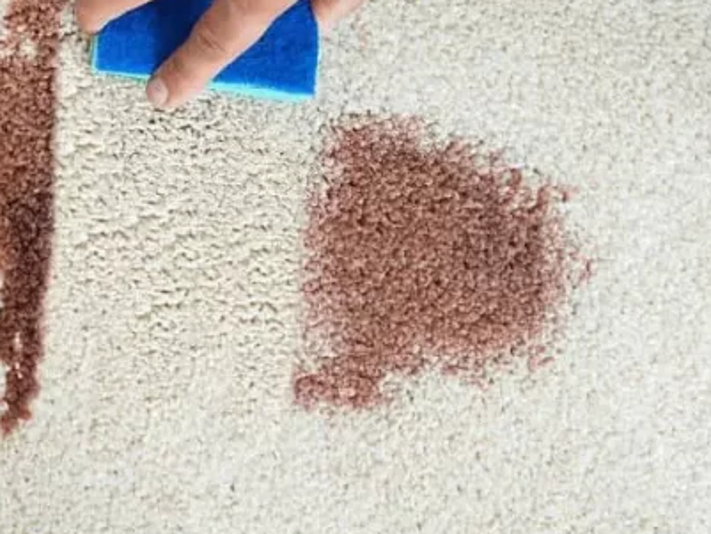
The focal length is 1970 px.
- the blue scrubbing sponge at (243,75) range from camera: 86.0 centimetres.
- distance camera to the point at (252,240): 88.8 centimetres.
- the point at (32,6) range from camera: 88.0 centimetres.
